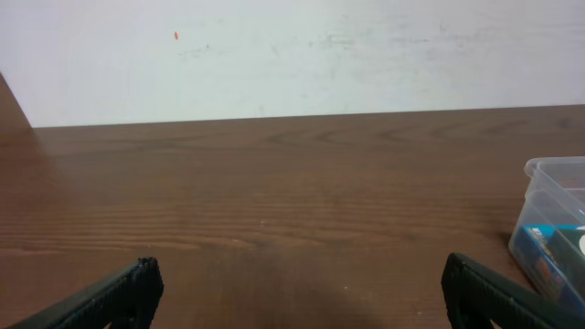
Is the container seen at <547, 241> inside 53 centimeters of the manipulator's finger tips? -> Yes
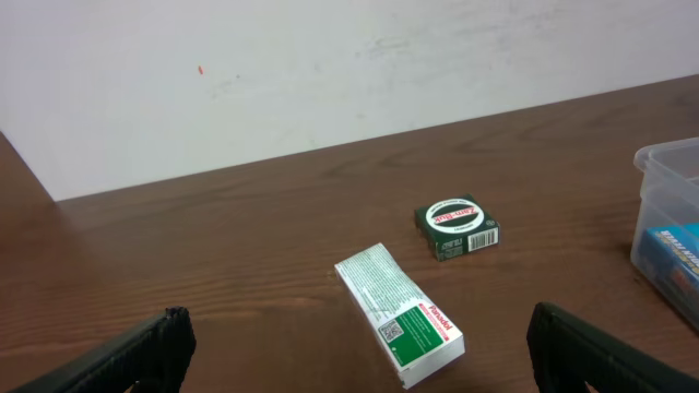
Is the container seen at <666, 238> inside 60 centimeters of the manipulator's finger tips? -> Yes
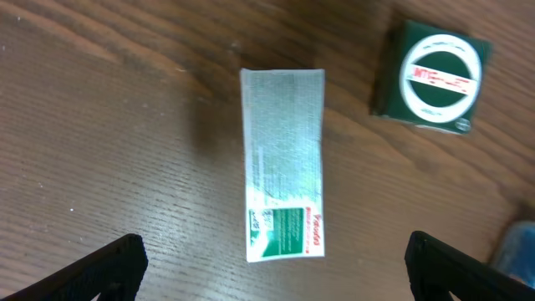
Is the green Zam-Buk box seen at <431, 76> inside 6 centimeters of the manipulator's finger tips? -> No
